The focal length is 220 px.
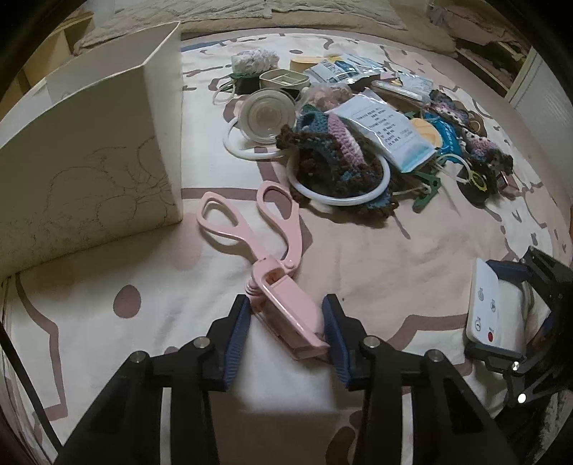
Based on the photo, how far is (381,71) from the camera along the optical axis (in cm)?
19.4

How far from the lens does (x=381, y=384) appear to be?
0.181ft

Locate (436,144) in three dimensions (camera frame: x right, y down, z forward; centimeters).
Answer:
(15.3, -10.1, 16.5)

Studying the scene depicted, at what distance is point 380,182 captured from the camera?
0.15 m

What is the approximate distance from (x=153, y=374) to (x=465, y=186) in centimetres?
29.9

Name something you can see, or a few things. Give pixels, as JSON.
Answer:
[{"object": "white box", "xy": [89, 171]}]

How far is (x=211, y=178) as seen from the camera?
16.7cm

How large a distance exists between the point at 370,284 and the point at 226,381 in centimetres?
10.4

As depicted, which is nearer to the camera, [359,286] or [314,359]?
[314,359]

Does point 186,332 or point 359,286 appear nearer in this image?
point 186,332

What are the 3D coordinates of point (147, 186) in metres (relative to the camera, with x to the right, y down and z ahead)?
(-0.079, -0.034, 0.107)

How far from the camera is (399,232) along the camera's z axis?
0.496 feet

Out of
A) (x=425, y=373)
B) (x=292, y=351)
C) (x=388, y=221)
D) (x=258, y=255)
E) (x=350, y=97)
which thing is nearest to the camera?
(x=425, y=373)

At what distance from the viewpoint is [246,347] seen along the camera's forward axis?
0.11 metres

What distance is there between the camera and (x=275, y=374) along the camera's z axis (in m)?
0.11

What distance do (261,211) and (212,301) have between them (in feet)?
0.23

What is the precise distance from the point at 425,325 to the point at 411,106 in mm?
239

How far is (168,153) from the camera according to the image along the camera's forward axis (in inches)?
4.37
